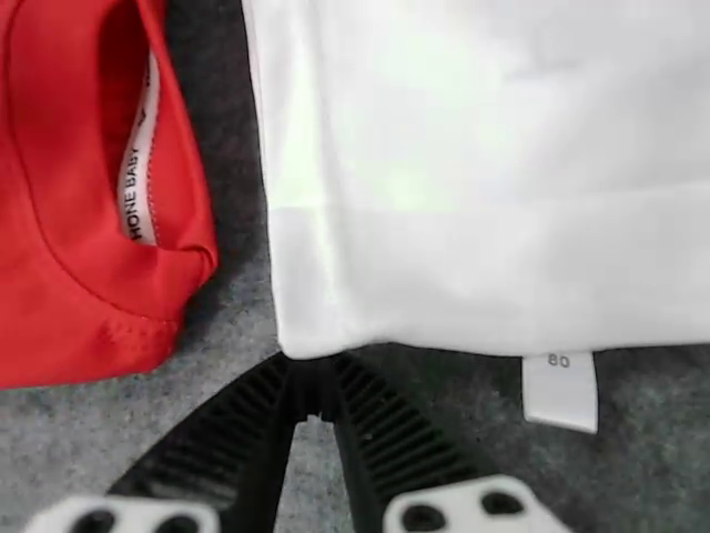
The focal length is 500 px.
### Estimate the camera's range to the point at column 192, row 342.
Seen from the camera, the point at column 192, row 342 lies at a depth of 15 cm.

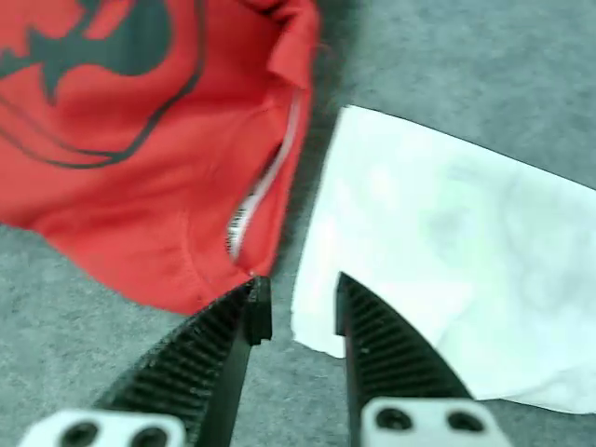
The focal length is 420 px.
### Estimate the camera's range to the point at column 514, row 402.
Seen from the camera, the point at column 514, row 402 lies at a depth of 25 cm.

